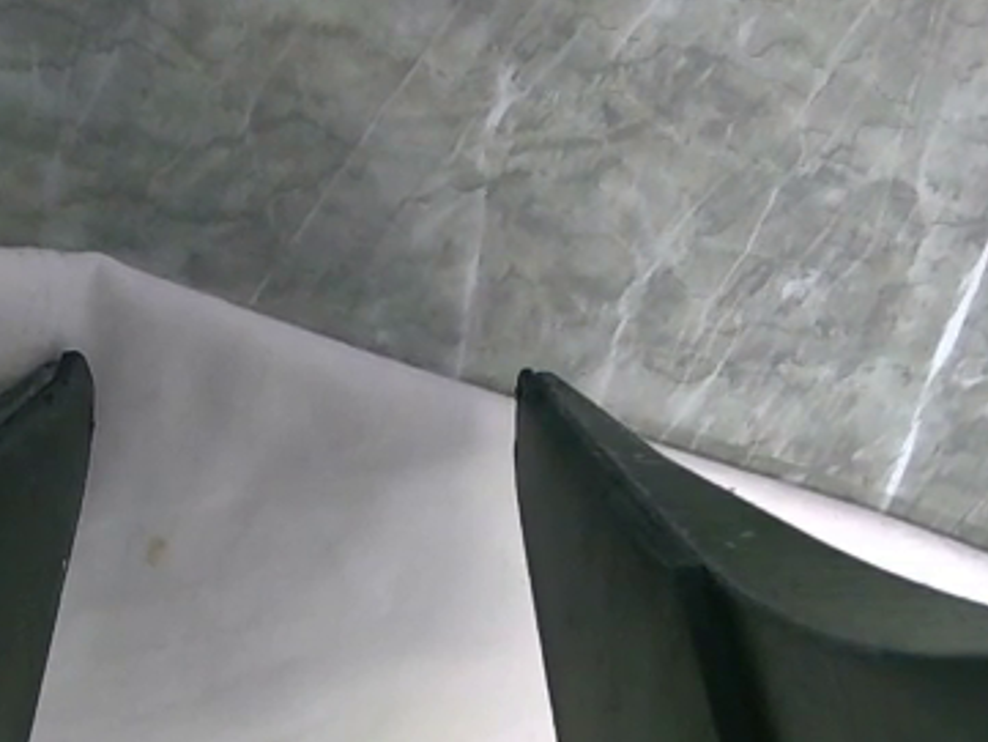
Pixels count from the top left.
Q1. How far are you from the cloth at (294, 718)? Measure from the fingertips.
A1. roughly 72 mm

